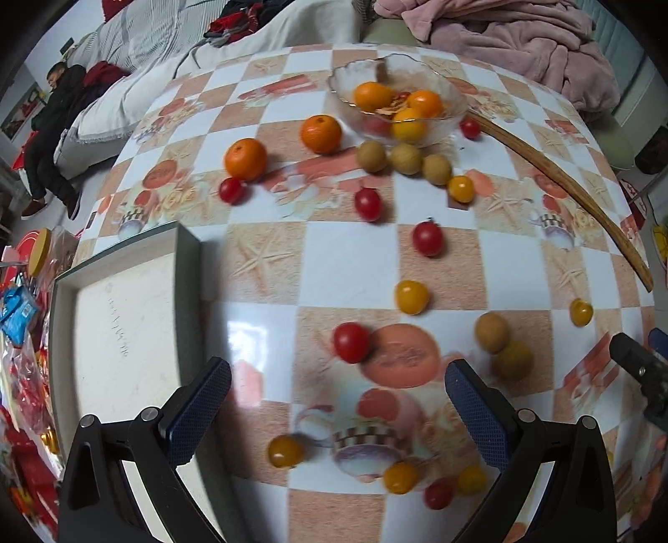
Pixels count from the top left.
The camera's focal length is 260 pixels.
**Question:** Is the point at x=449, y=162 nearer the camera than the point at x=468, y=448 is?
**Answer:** No

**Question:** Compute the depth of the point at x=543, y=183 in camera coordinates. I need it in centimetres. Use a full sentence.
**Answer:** The camera depth at the point at x=543, y=183 is 18.9 cm.

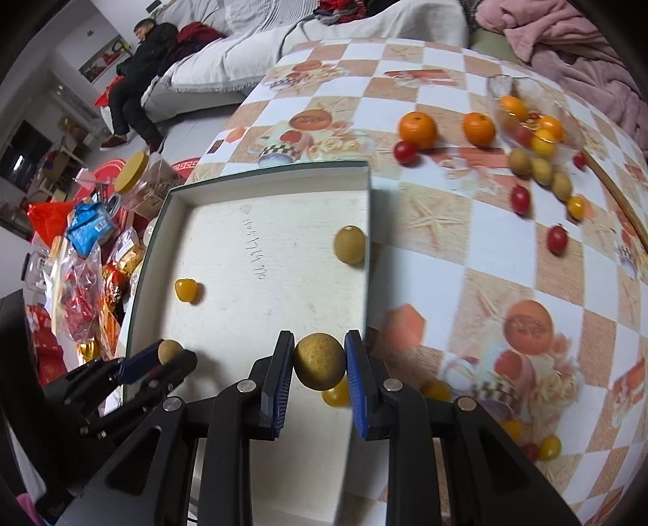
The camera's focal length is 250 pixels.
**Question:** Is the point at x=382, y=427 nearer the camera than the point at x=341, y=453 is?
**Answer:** Yes

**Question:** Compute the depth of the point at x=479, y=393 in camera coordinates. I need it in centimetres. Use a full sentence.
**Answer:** The camera depth at the point at x=479, y=393 is 13.2 cm.

